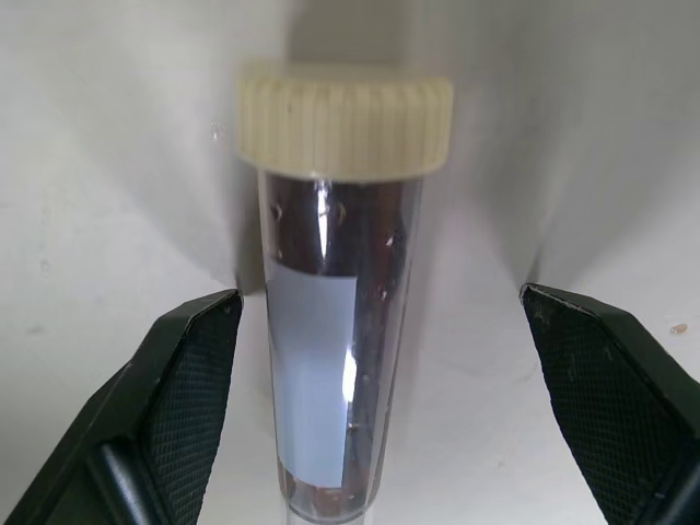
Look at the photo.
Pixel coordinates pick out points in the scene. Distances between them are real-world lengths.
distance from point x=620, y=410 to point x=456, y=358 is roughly 2 inches
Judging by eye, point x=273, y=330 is 3 inches from the camera.
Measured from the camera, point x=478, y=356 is 4 inches away.
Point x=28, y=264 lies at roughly 4 inches from the camera.
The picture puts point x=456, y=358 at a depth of 4 inches.
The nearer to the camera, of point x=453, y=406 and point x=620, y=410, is point x=620, y=410.
